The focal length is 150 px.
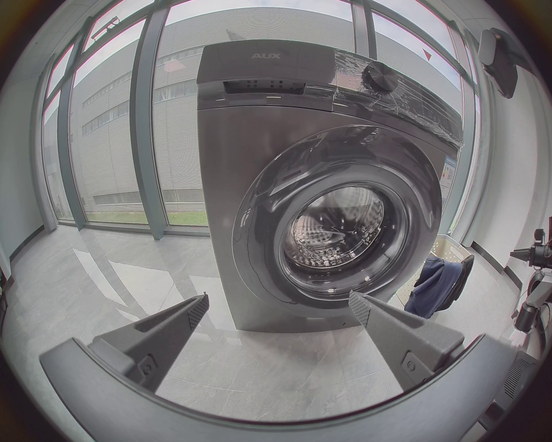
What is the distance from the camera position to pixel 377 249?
0.36 m

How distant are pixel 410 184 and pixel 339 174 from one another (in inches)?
5.93

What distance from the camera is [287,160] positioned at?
0.20m

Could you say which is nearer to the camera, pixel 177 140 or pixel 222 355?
pixel 222 355

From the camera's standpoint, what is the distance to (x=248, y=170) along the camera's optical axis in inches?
9.32

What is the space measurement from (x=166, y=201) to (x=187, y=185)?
25.9cm

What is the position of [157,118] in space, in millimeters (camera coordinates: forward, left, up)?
(754, 826, 716)

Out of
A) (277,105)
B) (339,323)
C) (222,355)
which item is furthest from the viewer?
(339,323)

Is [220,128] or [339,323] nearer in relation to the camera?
[220,128]

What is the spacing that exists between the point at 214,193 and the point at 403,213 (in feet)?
1.25

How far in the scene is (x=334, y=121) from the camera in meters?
0.19

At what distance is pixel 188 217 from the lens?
1.12 metres

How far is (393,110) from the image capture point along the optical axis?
171mm

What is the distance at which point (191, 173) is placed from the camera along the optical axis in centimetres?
95.9

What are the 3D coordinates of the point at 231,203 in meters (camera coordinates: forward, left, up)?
(0.265, 0.080, 0.032)

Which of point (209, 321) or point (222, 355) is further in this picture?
point (209, 321)

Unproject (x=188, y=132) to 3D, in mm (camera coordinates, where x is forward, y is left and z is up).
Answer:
(826, 578, 586)

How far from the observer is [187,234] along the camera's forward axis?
43.61 inches

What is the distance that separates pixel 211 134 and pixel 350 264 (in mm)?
476

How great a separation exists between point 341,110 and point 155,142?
4.031 feet

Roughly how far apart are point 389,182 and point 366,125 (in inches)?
4.21

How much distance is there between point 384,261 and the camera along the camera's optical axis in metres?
0.33

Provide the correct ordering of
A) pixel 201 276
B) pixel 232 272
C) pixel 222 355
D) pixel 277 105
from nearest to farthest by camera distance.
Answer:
pixel 277 105 < pixel 232 272 < pixel 222 355 < pixel 201 276
